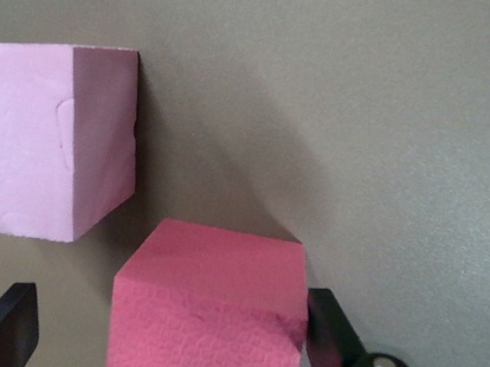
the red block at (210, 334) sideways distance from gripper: right by 0.013 meters
